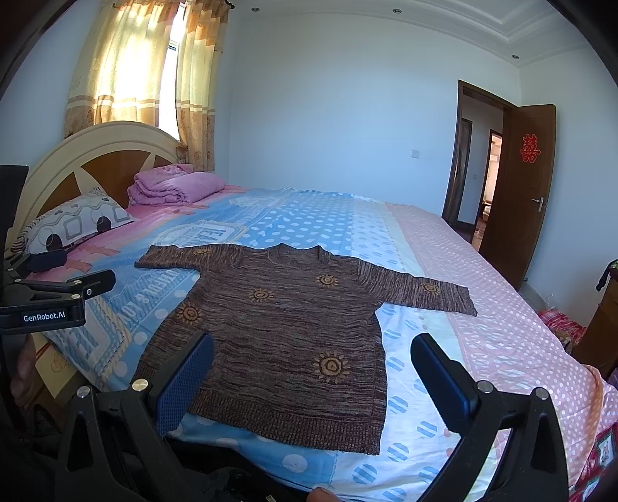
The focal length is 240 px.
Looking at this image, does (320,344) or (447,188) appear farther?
(447,188)

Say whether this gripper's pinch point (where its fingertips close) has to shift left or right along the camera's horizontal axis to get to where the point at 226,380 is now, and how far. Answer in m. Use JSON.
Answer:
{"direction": "left", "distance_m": 0.124}

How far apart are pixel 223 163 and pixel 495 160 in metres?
4.67

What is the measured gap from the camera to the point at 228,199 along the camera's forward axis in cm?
128.8

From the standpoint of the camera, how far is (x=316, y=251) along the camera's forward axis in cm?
68.3

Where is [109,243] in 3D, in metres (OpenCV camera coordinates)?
(-0.733, -0.081, 0.622)

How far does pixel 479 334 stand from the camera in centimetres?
39.7

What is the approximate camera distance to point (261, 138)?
2.30m

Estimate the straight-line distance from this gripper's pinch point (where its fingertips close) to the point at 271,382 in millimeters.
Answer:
224

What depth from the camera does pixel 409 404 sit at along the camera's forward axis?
0.932ft

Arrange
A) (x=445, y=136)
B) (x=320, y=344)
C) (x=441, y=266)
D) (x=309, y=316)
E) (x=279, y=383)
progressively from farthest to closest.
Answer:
1. (x=445, y=136)
2. (x=441, y=266)
3. (x=309, y=316)
4. (x=320, y=344)
5. (x=279, y=383)

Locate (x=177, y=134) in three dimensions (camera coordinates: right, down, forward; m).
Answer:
(-1.002, -0.979, 1.360)

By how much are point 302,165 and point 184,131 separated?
130.8 cm

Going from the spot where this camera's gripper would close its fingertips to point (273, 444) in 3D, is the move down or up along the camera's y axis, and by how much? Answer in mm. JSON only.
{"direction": "down", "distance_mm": 186}

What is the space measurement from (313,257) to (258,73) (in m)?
2.54

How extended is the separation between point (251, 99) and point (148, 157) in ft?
4.97

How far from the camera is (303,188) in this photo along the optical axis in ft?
8.14

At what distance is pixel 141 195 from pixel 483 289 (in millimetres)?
1694

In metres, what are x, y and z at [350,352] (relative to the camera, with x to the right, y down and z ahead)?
(0.062, 0.139, 0.363)

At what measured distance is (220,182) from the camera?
1.50 m

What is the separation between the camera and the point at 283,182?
2.49 metres

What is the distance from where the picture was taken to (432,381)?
8.3 centimetres

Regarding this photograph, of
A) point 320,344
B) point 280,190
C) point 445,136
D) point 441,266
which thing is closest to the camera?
point 320,344

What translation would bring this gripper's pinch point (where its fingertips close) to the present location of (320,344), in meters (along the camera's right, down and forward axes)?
(0.013, 0.092, 0.248)

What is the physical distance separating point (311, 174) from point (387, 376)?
2385 mm

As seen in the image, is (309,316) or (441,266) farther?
(441,266)

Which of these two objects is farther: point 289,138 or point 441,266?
point 289,138
